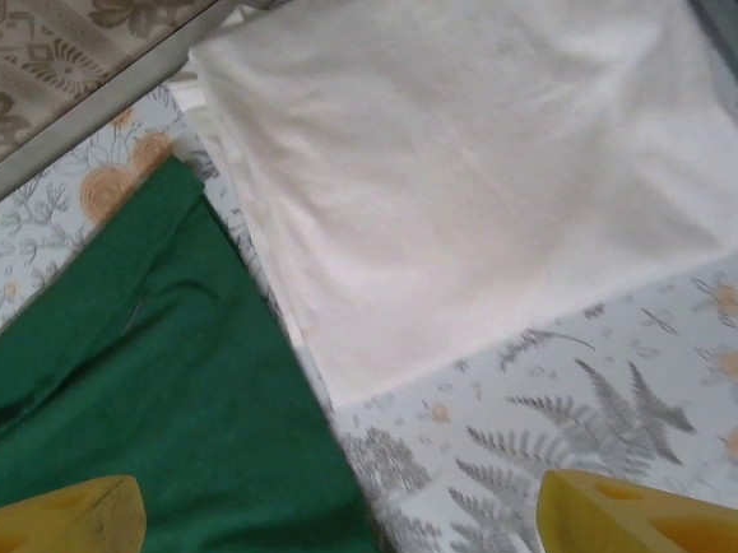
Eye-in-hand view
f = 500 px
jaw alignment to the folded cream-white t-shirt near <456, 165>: 0.06 m to the right; 0.03 m up
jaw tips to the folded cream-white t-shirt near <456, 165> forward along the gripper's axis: 0.19 m
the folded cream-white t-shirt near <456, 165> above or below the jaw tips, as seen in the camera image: above
